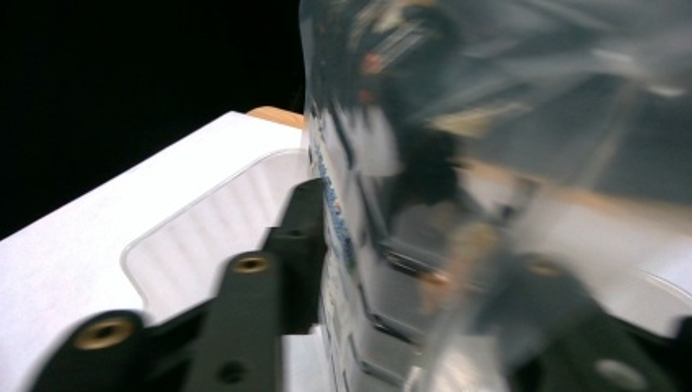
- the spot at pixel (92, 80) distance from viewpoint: 0.92 m
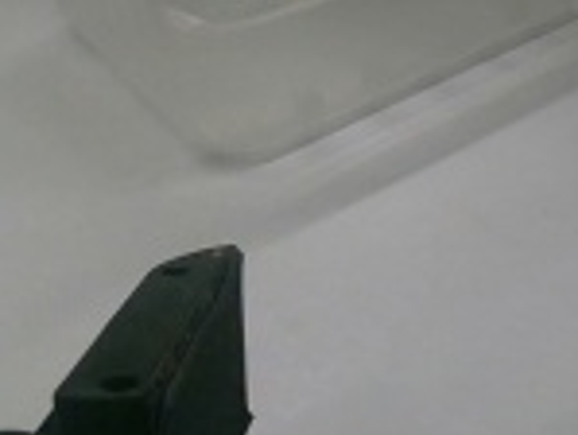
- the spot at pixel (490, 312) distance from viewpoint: 0.21 m
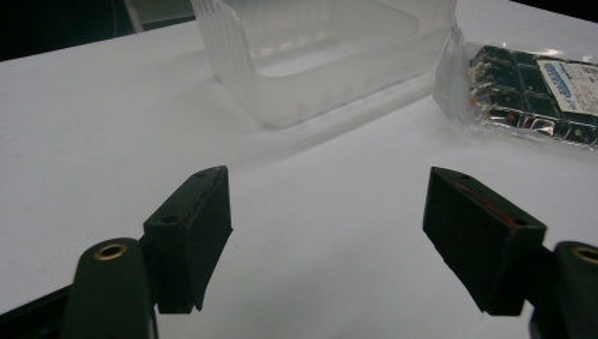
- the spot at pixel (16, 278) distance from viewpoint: 0.17 m
